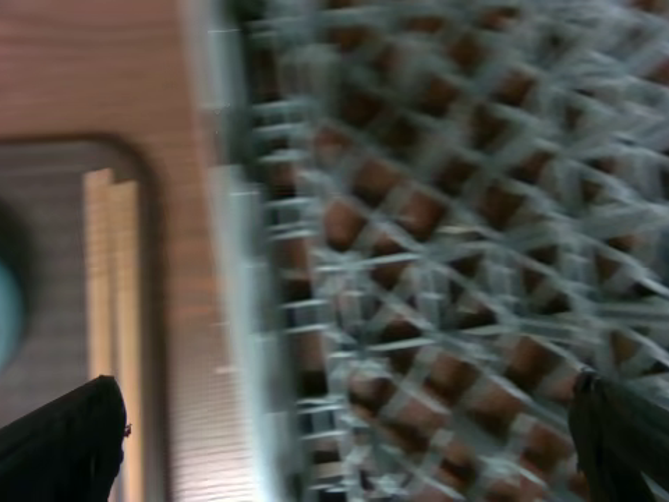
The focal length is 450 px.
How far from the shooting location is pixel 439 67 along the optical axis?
0.314 meters

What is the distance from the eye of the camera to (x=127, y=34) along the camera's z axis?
1.061 feet

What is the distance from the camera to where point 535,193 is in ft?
0.996

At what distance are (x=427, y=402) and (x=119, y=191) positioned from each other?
25.1 centimetres

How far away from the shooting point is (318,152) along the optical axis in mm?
306

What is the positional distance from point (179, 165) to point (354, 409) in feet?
0.665

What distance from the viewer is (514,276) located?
0.977 feet

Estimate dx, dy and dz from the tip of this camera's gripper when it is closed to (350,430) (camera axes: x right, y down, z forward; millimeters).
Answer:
(10, 79, 192)

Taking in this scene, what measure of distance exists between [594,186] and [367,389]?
207 millimetres

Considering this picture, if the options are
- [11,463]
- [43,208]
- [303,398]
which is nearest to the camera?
[11,463]

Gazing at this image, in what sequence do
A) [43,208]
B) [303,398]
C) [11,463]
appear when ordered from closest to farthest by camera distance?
1. [11,463]
2. [303,398]
3. [43,208]

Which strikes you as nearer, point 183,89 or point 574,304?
point 574,304

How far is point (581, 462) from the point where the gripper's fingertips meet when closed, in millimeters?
48

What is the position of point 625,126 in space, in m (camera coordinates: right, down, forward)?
(0.201, -0.086, 0.308)

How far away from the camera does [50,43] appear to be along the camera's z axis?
0.322 meters

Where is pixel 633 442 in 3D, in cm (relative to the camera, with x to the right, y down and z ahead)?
(4.7, 3.0, 7.1)

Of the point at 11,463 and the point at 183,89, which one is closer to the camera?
the point at 11,463

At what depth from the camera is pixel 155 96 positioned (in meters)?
0.319

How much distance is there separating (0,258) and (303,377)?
220 mm

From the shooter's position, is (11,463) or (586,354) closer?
(11,463)

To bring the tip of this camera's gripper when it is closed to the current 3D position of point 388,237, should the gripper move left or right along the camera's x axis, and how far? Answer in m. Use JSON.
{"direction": "right", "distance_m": 0.035}

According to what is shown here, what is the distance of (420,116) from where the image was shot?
1.022ft

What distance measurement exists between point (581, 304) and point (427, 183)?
128 mm

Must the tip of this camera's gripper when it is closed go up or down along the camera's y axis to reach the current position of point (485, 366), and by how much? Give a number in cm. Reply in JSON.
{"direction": "down", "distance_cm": 4.1}

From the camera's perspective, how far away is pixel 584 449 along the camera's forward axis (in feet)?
0.272

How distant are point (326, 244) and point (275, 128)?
0.085 meters

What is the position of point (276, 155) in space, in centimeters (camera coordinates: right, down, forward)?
(-3.8, -6.4, 30.2)
